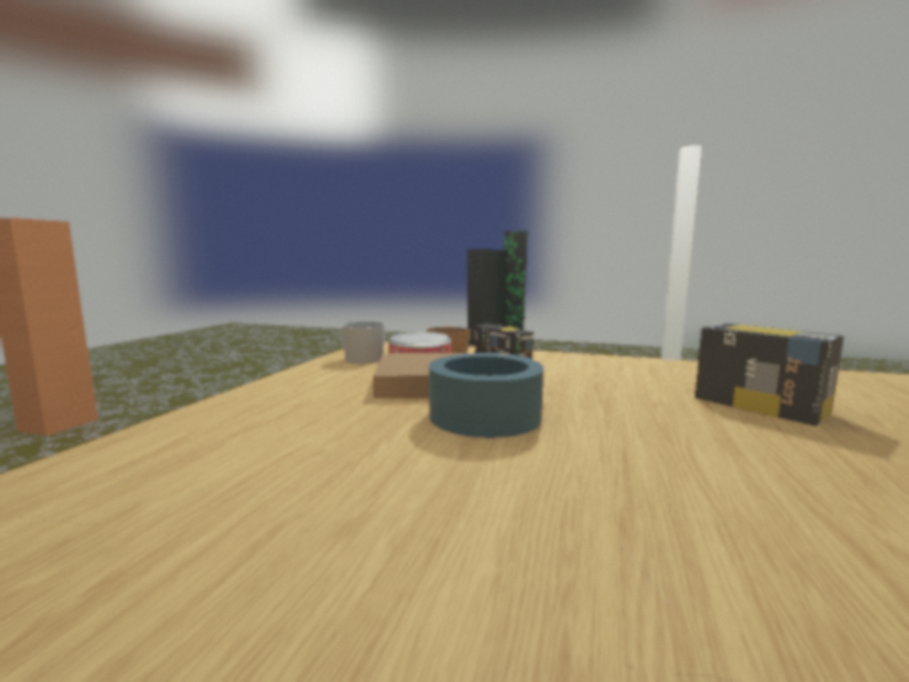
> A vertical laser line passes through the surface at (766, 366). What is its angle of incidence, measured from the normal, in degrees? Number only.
90
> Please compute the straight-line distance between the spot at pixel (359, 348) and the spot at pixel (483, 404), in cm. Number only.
29.0
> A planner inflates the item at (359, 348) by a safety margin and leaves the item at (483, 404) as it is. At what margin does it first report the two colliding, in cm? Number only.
19.3
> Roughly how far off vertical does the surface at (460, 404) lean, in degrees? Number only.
0
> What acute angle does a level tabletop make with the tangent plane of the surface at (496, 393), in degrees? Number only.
90
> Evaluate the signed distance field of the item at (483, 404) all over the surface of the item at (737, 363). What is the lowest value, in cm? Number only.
17.5
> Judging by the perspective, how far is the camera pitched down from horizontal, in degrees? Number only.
11
